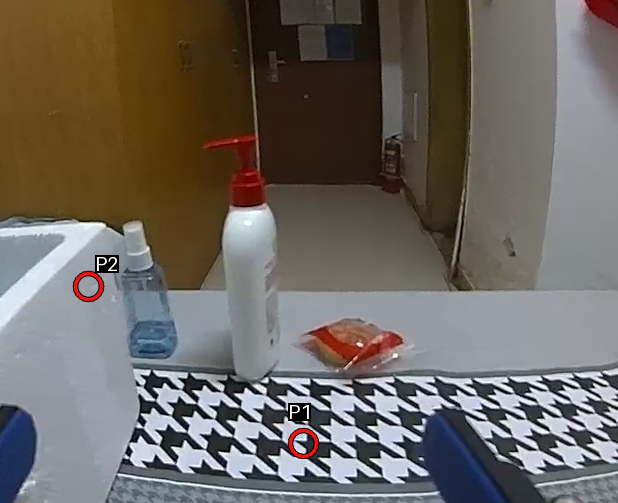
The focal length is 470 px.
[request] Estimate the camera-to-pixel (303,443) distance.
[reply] 32.3cm
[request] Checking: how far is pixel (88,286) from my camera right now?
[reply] 25.6cm
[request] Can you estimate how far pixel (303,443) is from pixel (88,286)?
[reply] 18.9cm
